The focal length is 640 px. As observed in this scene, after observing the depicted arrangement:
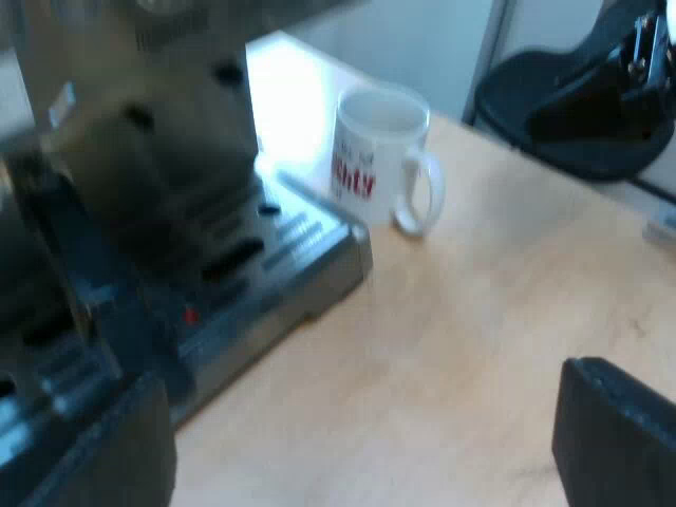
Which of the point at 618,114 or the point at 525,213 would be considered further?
the point at 525,213

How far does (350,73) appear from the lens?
2.552 ft

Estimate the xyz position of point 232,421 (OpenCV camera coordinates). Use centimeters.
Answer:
(-7.6, 10.2, 43.0)

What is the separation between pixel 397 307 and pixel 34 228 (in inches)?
12.09

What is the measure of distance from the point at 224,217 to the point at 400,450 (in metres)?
0.215

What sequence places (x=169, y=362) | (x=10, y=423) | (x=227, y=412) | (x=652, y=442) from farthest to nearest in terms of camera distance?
(x=227, y=412)
(x=10, y=423)
(x=169, y=362)
(x=652, y=442)

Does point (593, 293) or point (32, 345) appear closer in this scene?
point (32, 345)

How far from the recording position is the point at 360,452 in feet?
1.391

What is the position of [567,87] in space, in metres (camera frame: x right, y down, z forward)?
(0.139, -0.115, 0.405)

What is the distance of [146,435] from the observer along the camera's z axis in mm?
105

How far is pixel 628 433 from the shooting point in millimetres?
93

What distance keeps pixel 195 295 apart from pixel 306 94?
377mm

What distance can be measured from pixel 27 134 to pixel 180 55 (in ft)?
0.244

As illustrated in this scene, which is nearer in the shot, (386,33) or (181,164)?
(181,164)

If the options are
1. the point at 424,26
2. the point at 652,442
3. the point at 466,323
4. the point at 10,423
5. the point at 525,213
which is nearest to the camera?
the point at 652,442

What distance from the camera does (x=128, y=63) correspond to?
0.858ft

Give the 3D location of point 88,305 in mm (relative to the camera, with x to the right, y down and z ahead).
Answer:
(-94, 13, 236)

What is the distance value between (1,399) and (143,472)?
1.006ft

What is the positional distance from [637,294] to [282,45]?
51.2 cm

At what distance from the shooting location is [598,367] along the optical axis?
11.0 cm

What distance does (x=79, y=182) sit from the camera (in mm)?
406

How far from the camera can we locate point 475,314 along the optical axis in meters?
0.523

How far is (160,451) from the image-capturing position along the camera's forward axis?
0.367ft
